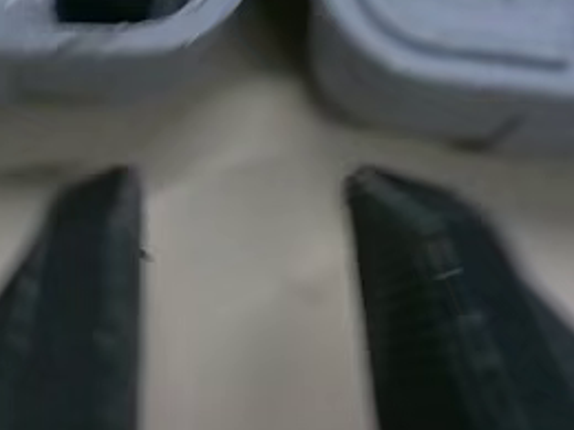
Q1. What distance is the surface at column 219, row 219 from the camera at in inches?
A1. 4.4

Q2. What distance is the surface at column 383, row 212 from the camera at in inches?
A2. 3.3

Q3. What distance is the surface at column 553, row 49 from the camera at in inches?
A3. 4.4

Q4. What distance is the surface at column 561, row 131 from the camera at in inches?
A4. 4.7

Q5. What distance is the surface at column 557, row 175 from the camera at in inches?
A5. 5.1

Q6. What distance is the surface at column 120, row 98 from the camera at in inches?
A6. 4.3

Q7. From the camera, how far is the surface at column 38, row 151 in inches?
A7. 4.2

